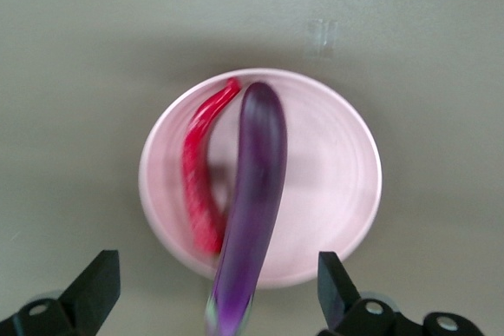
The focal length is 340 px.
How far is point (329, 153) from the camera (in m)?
0.287
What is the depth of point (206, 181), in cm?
29.7
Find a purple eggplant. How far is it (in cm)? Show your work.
Location: (262, 129)
Endpoints: (230, 208), (276, 216)
Size in the image = sqrt((276 - 230)^2 + (216 - 208)^2) = 47 px
True size ≈ 3.7 cm
Distance = focal length * true size / size in the image = 340 * 3.7 / 47 = 26.8 cm
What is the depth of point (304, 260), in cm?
30.8
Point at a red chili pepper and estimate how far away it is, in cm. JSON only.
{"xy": [206, 218], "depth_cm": 29.7}
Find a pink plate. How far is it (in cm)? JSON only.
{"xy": [331, 193], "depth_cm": 29.8}
